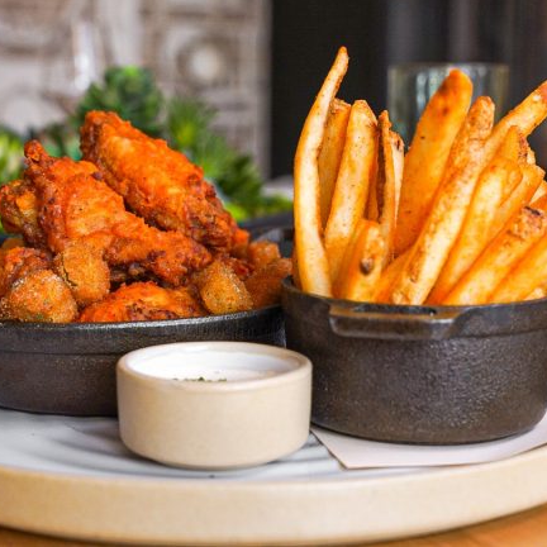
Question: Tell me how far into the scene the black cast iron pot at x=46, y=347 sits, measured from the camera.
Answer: 563 millimeters

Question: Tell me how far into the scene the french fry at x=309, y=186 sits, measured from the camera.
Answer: 549 millimeters

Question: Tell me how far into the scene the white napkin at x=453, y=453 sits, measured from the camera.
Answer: 527 millimeters

